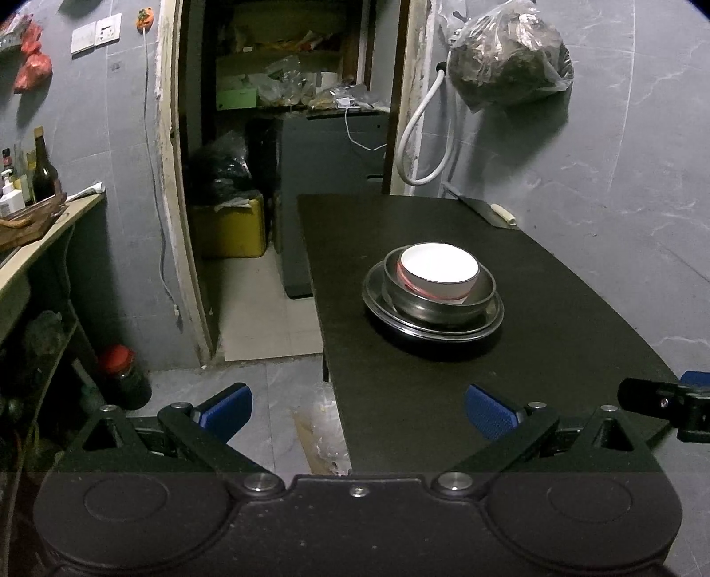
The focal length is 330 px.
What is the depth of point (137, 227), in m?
0.859
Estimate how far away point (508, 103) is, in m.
0.570
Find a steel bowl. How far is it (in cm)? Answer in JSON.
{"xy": [437, 313], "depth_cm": 32.9}
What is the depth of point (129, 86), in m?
0.606
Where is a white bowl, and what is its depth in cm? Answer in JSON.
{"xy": [442, 271], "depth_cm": 34.5}
